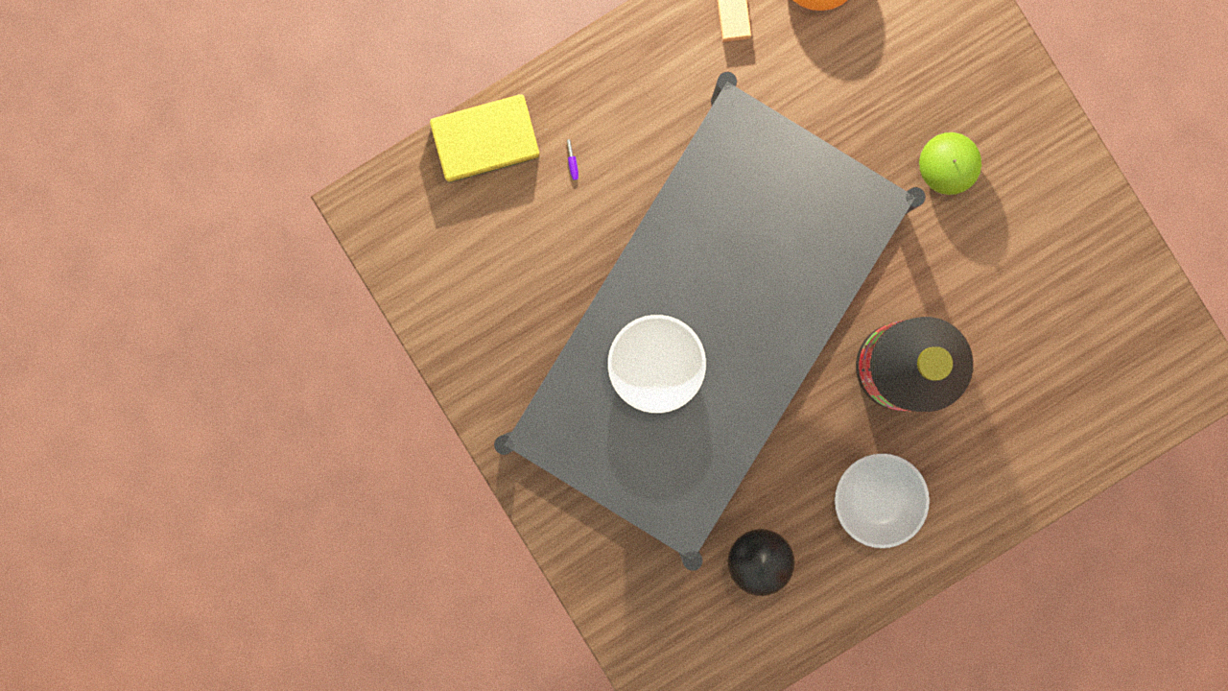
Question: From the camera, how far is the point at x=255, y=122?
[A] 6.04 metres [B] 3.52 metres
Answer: B

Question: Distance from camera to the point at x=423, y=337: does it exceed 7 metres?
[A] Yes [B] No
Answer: B

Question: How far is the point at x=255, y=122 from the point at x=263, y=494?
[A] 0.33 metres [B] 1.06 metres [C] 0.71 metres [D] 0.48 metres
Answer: D

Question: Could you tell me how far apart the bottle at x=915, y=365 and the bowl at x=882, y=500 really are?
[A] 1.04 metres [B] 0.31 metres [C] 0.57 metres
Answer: B

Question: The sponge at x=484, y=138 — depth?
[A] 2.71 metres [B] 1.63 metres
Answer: A

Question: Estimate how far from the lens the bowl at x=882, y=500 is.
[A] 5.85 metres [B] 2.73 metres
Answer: B

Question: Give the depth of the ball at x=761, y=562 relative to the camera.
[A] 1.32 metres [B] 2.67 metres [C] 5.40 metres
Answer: B

